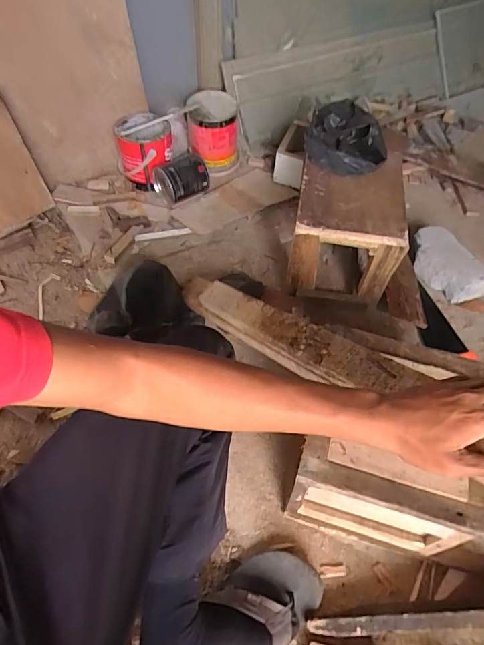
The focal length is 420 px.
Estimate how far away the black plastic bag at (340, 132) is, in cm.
97.6
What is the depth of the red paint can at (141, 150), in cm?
121.7
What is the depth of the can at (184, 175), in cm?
120.0
